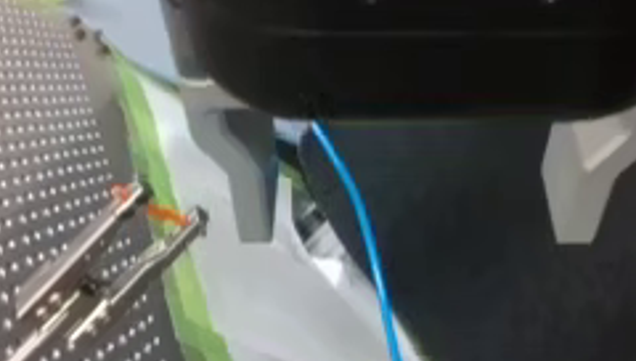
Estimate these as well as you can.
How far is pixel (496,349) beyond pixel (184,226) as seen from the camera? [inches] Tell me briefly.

Estimated 24.3 inches.

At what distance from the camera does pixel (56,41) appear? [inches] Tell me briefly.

It's about 31.4 inches away.

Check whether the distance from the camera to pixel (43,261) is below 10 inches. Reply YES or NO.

NO

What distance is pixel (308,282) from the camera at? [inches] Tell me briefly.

The depth is 33.8 inches.

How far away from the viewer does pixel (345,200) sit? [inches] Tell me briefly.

Pixel (345,200) sits about 40.4 inches away.

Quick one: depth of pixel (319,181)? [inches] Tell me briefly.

Estimated at 41.9 inches.

